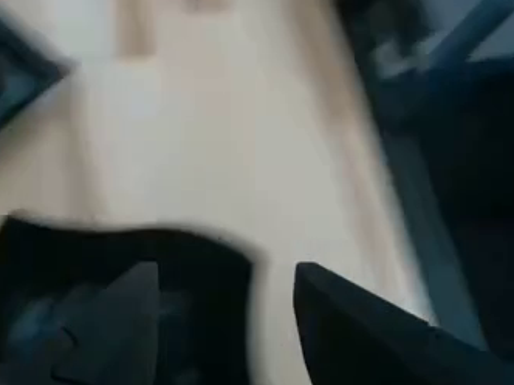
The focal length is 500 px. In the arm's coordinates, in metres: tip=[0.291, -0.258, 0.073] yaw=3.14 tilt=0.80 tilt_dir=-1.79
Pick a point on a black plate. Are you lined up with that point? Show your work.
Black plate: pixel (205, 286)
Where the gripper would land, going straight down: (176, 336)
Gap right in the image ~ 0.009 m
Gap up in the image ~ 0.015 m
Image right, in the arm's axes = (cos(yaw), sin(yaw)) = (cos(3.14), sin(3.14)) = (-1.000, 0.002)
Image up, in the arm's axes = (-sin(yaw), cos(yaw)) = (-0.002, -1.000)
Move = gap right * image right + gap up * image up = 0.009 * (-1.000, 0.002) + 0.015 * (-0.002, -1.000) = (-0.009, -0.015) m
Target = tip + move = (0.291, -0.258) + (-0.009, -0.015) = (0.282, -0.273) m
Distance to move = sqrt((-0.009)**2 + (-0.015)**2) = 0.017 m
Lined up (within 0.02 m)? 0.017 < 0.02, so yes
